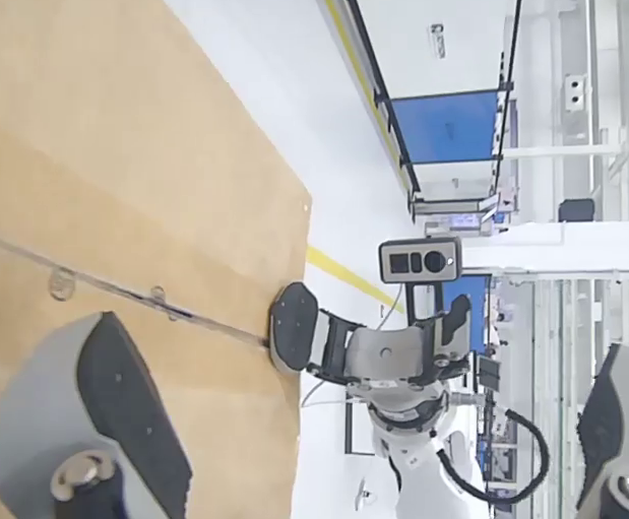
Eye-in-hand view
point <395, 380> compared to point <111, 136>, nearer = point <111, 136>
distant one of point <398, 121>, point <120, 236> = point <398, 121>
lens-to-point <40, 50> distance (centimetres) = 16
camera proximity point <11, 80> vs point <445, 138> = point <11, 80>
